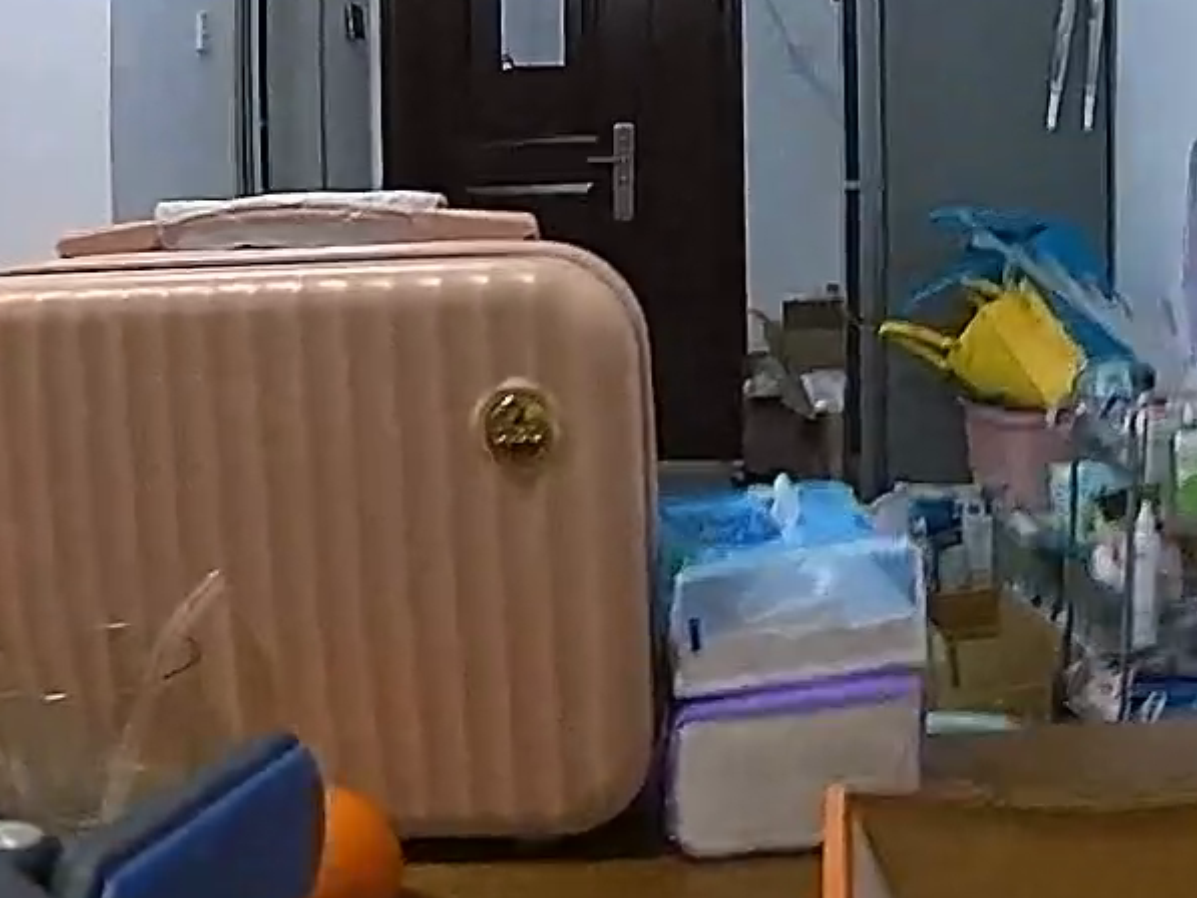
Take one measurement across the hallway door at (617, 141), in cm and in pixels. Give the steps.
Actual size ~ 118.9 cm
Edge pixels: (384, 146), (743, 139)
Size in pixels = sqrt((743 - 384)**2 + (146 - 139)**2) = 359 px
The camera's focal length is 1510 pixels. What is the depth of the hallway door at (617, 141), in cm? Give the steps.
Depth = focal length * actual size / size in pixels = 1510 * 118.9 / 359 = 500.1 cm
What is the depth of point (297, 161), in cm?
402.8
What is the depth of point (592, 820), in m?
0.58
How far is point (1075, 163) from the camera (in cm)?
319.6
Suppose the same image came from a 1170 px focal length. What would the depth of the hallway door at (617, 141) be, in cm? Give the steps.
Depth = focal length * actual size / size in pixels = 1170 * 118.9 / 359 = 387.5 cm
